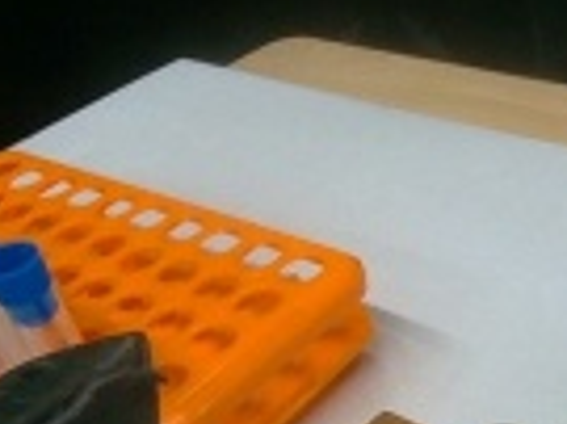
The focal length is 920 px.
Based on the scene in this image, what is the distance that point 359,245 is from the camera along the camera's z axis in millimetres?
438

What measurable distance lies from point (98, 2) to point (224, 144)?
94.0 centimetres

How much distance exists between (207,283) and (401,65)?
35.1 cm

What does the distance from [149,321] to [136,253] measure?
51mm

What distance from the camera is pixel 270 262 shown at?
1.230ft

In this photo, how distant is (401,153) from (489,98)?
0.106 metres

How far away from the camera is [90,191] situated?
447 mm

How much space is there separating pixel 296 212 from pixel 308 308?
0.524ft

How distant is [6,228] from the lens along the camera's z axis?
43.1cm

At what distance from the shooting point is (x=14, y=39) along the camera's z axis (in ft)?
4.434

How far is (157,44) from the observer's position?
154.2 cm

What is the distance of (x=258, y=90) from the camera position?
628 millimetres

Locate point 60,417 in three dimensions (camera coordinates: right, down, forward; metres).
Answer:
(-0.016, 0.015, 0.071)

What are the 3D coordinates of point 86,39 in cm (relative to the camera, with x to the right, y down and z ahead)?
(-26.4, -23.9, 143.9)

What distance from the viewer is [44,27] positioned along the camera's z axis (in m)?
1.386

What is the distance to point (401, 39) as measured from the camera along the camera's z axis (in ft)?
5.810

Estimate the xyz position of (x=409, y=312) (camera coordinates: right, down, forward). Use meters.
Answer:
(0.053, 0.042, 0.383)
